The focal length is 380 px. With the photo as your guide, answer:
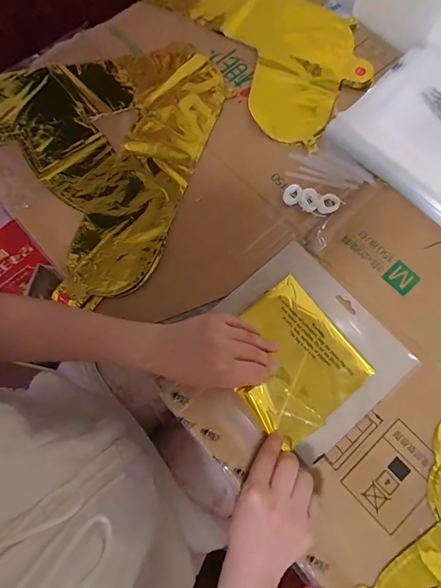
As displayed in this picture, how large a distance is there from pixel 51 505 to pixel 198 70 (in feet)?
1.847

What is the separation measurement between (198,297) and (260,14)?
0.466 m

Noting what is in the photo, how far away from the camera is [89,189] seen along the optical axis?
49.7cm

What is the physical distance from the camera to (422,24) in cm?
53.0

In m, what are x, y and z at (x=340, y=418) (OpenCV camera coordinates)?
(0.127, 0.132, 0.397)

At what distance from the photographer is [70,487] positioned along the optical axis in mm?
306

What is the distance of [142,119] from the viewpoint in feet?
1.720

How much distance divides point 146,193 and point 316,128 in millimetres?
246

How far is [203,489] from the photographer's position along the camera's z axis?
495 millimetres

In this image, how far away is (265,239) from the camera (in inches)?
18.19

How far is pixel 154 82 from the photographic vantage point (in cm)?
55.2

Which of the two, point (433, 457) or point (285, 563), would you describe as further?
point (433, 457)

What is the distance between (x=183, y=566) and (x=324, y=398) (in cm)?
30.3

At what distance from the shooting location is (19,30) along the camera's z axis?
43.44 inches

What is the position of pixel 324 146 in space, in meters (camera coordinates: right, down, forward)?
(0.139, -0.198, 0.504)

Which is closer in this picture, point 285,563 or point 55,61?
point 285,563

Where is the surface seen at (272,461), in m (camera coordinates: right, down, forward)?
(0.048, 0.155, 0.347)

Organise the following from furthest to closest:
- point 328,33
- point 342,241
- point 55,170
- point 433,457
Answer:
point 328,33
point 55,170
point 342,241
point 433,457

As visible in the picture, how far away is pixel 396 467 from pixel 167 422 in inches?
11.69

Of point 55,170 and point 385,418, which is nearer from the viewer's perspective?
point 385,418

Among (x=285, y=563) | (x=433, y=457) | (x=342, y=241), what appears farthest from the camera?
(x=342, y=241)

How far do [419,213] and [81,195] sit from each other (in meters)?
0.435

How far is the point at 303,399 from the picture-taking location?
0.400 meters
